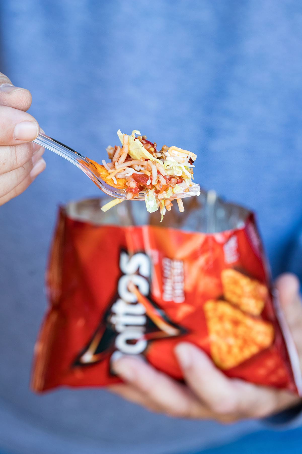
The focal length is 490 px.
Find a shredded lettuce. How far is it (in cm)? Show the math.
Position in the image: (137, 147)
Edges: (118, 129), (159, 162)
Span in the image = √((159 − 118)² + (162 − 129)²) = 53 px
True span ≈ 3.2 cm
Distance = focal length × true span / span in the image = 490 × 3.2 / 53 = 29.6 cm
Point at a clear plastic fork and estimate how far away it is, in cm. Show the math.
Position in the image: (93, 170)
Edges: (35, 141), (198, 195)
Span in the image = √((198 − 35)² + (195 − 141)²) = 172 px
True span ≈ 10.6 cm
Distance = focal length × true span / span in the image = 490 × 10.6 / 172 = 30.2 cm
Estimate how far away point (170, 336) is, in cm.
36.7
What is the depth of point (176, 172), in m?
0.301
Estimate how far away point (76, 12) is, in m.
0.451
